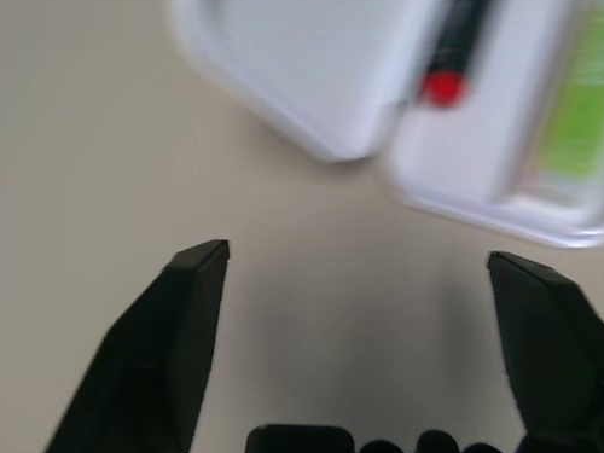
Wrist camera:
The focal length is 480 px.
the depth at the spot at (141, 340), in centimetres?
8.5 cm
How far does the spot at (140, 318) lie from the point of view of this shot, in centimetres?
9.0 cm
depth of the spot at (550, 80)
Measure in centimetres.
17.4 cm
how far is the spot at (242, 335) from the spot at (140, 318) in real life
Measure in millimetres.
105 mm
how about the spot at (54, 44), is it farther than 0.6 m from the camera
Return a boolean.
false
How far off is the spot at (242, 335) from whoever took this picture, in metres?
0.191 m
